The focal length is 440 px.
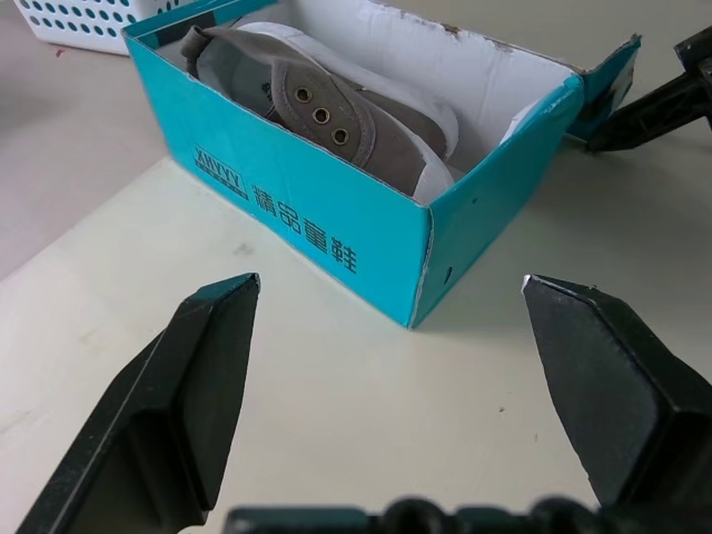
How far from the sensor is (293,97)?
8.36 inches

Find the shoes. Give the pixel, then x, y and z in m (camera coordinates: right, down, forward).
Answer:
(334, 111), at (-0.010, -0.078, 0.215)

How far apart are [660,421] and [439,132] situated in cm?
20.3

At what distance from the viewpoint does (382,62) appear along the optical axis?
0.279m

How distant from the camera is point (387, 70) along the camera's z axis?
0.278 meters

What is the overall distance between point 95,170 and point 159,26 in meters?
0.117

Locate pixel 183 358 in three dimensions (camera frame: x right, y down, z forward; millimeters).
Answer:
(-26, 14, 66)

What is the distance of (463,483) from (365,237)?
0.108 m

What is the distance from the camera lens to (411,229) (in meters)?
0.168

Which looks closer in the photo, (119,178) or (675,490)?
(675,490)

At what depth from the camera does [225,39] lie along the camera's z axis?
219 millimetres

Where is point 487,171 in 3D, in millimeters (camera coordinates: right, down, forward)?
(53, -39, 173)

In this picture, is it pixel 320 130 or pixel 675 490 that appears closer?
pixel 675 490

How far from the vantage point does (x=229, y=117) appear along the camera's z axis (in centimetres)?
21.1

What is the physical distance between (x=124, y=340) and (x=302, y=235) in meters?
0.107

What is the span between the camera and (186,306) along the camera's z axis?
7.9 centimetres

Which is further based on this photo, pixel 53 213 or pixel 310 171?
pixel 53 213

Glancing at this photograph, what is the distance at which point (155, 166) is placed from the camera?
30.7 cm
